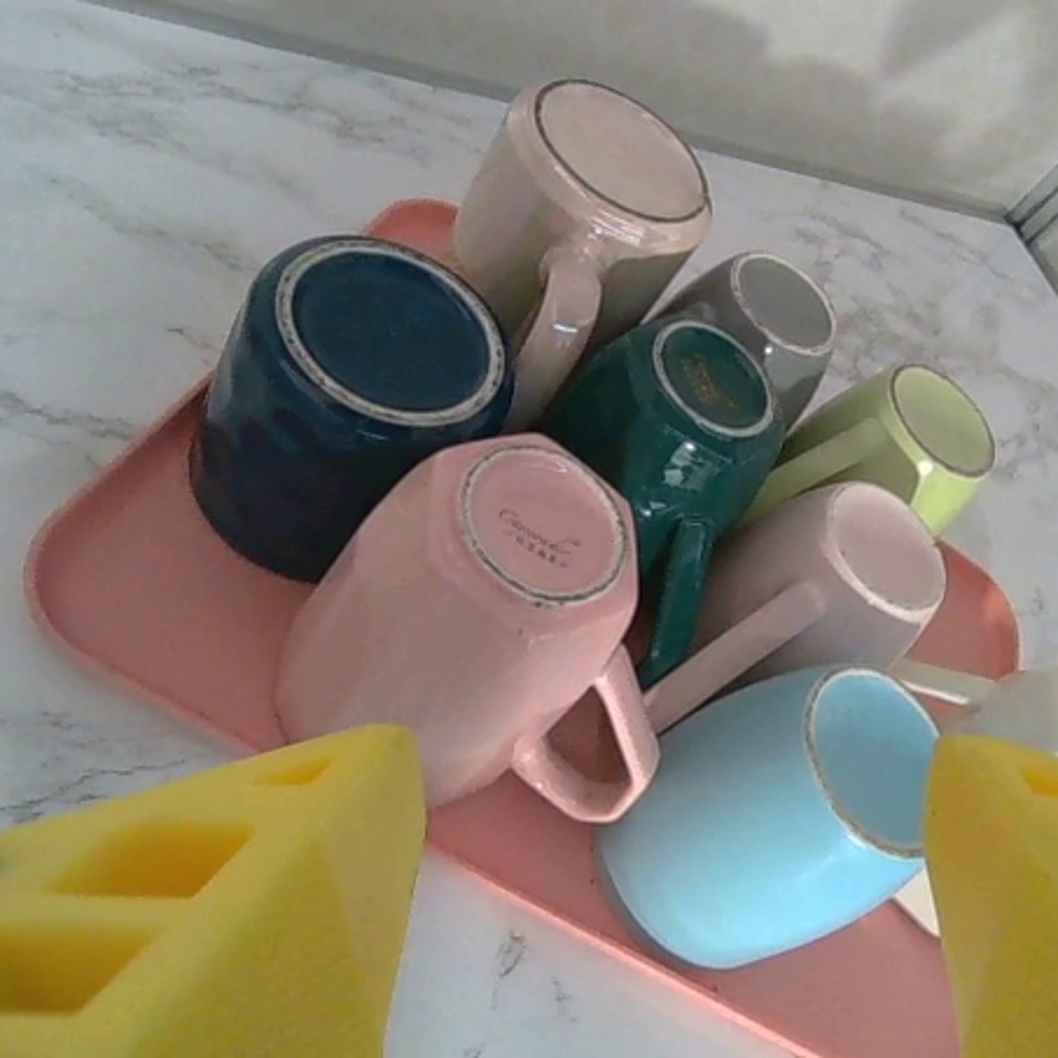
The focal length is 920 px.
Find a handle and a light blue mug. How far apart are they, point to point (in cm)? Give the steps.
Handle: pixel (589, 799), depth ~ 29.7 cm
Light blue mug: pixel (776, 825), depth ~ 25.2 cm
Difference across the image ~ 5.6 cm
Depth difference = 29.7 - 25.2 = 4.5 cm
Total distance = sqrt(difference across the image**2 + depth difference**2) = sqrt(5.6**2 + 4.5**2) = 7.2 cm
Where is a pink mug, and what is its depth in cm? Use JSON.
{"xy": [470, 615], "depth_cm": 21.6}
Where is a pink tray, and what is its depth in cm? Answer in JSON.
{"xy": [138, 592], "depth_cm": 28.0}
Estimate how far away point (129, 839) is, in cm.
7.0
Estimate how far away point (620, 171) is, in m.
0.328
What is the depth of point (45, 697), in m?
0.256
